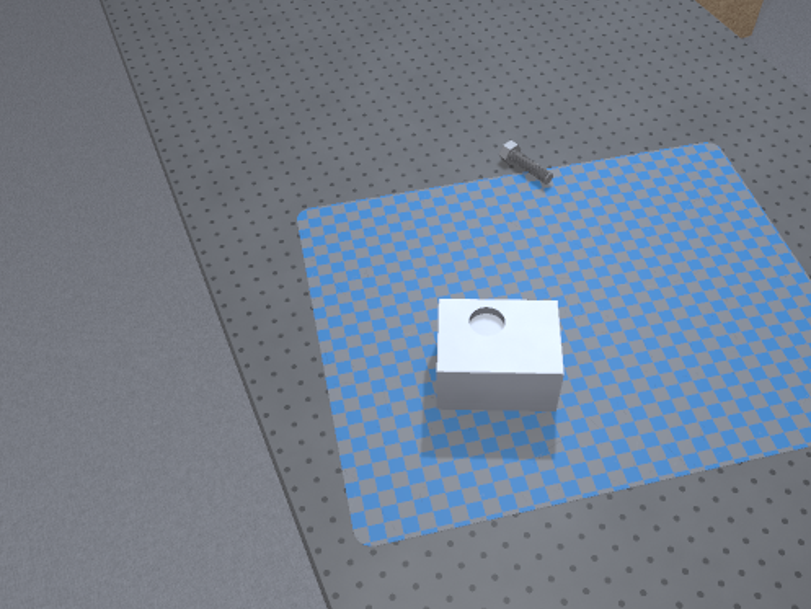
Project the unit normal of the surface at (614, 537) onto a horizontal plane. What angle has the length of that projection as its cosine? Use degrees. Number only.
90
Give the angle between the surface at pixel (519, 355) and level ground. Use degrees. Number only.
0
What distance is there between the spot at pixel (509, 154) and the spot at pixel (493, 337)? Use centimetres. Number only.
20.9
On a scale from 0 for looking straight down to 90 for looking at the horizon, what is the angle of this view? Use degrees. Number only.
39
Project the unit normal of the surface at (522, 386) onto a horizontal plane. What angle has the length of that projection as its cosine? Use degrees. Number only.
0
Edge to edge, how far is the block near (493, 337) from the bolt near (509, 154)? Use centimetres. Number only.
14.7
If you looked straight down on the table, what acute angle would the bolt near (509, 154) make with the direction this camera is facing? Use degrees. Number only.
39
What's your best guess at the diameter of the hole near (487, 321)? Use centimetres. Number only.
2.3
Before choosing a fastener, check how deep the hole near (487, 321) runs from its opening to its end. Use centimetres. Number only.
0.7
